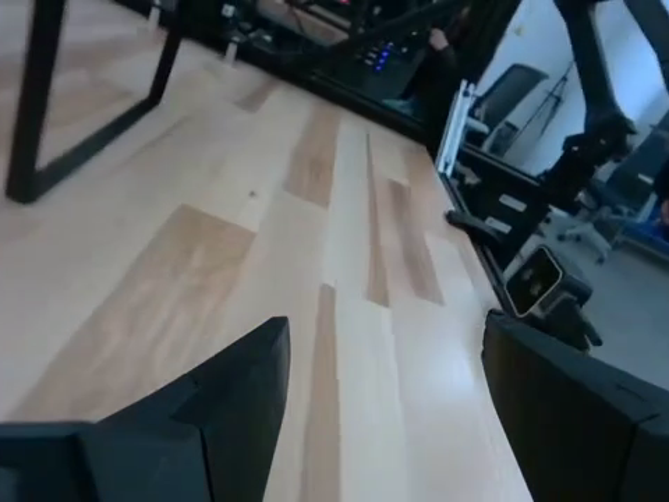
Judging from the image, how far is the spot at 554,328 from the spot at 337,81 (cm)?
53.8 centimeters
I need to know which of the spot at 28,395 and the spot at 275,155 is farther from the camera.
the spot at 275,155
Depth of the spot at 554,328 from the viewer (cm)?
28.6 centimeters
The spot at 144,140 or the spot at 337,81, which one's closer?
the spot at 144,140
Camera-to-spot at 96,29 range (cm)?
48.4 centimeters
